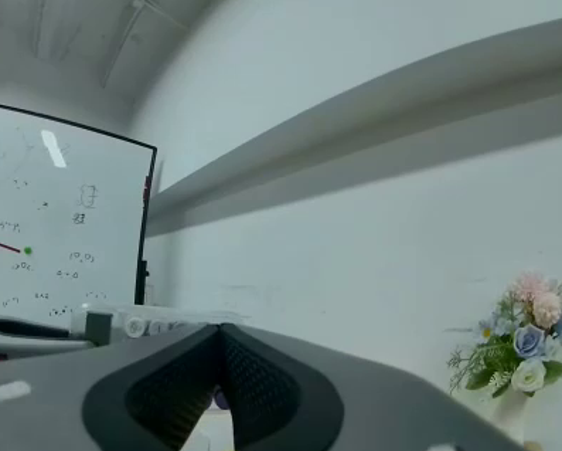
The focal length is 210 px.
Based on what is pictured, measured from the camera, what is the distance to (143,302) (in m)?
0.731

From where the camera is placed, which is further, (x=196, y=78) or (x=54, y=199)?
(x=196, y=78)

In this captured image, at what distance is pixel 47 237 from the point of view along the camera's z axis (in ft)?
1.553

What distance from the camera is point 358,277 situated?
0.502 metres

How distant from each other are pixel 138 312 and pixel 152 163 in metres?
0.933

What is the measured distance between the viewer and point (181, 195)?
0.912 m

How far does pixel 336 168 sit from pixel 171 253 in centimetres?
87.7

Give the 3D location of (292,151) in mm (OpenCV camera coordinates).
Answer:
(39, -221, 631)

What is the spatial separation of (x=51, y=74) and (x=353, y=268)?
3.106 metres

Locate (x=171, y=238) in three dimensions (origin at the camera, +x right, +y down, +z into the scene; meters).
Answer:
(-0.571, 0.076, 1.026)

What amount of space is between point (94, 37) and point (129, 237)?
2.307m

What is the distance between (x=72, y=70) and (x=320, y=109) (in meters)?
2.874

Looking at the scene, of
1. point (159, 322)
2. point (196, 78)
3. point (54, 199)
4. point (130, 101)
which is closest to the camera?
point (159, 322)

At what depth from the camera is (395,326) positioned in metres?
0.436

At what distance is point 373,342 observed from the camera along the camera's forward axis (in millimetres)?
452

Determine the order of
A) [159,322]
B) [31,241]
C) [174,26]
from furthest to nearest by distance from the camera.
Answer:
[174,26], [31,241], [159,322]

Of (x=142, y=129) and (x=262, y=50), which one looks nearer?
(x=262, y=50)

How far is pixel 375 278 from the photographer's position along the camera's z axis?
480 millimetres

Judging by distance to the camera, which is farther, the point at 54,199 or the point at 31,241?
the point at 54,199

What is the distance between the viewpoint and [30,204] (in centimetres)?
43.0

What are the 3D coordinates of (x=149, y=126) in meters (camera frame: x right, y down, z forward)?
(-0.898, -0.711, 1.224)

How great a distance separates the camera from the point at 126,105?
6.007 ft

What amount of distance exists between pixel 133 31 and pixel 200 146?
1717 mm
